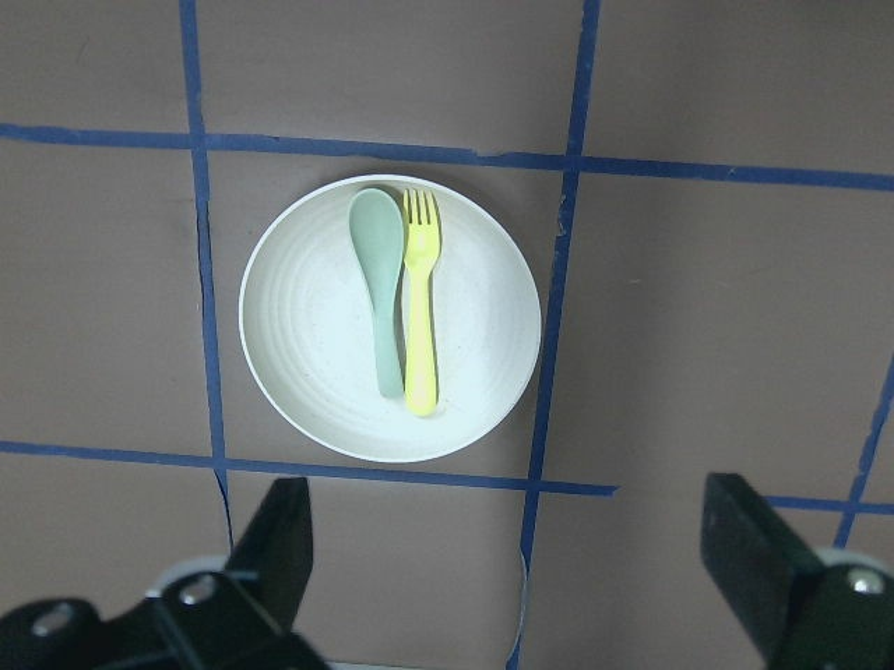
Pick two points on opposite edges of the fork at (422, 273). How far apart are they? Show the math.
Physical size ≈ 15.5 cm
Opposite edges: (422, 191), (422, 415)
Size in pixels = 415 - 191 = 224 px
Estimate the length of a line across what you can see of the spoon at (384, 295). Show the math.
Physical size ≈ 14.4 cm
Opposite edges: (371, 189), (397, 396)
Size in pixels = √((397 - 371)² + (396 - 189)²) = 209 px
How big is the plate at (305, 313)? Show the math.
Physical size ≈ 20.3 cm
Opposite edges: (239, 318), (539, 318)
Size in pixels = 539 - 239 = 300 px
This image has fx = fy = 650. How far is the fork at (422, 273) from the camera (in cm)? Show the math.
Distance = focal length · physical size / size in pixels = 650 · 15.5 / 224 = 45.0 cm
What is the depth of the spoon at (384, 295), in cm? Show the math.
Distance = focal length · physical size / size in pixels = 650 · 14.4 / 209 = 44.8 cm
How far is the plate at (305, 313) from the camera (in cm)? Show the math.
Distance = focal length · physical size / size in pixels = 650 · 20.3 / 300 = 44.0 cm
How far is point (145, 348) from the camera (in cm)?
46.7
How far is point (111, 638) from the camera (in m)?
0.10
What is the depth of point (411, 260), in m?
0.43
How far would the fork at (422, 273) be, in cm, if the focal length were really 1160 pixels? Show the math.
Distance = focal length · physical size / size in pixels = 1160 · 15.5 / 224 = 80.3 cm
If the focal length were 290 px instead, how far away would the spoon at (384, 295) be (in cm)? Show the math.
Distance = focal length · physical size / size in pixels = 290 · 14.4 / 209 = 20.0 cm
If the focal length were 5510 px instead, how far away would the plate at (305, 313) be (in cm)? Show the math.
Distance = focal length · physical size / size in pixels = 5510 · 20.3 / 300 = 372.8 cm
